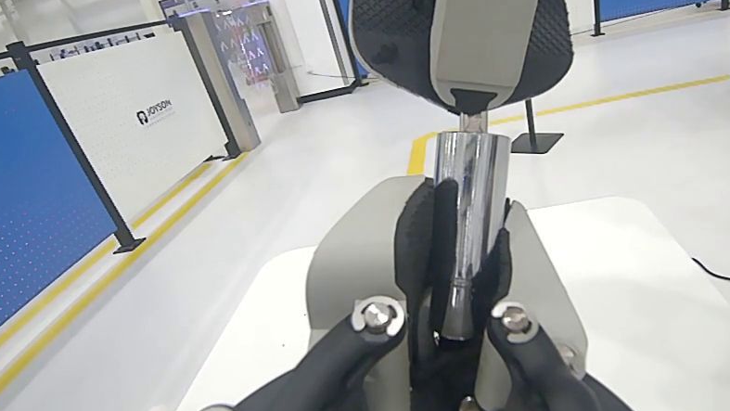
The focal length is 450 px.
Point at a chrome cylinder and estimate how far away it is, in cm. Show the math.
Location: (470, 160)
Endpoints: (459, 340), (475, 119)
Size in the image = sqrt((475 - 459)^2 + (340 - 119)^2) = 222 px
True size: about 5.4 cm
Depth = focal length * true size / size in the image = 450 * 5.4 / 222 = 10.9 cm
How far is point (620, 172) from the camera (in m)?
2.11
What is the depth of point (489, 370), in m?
0.09
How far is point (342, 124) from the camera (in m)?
4.02
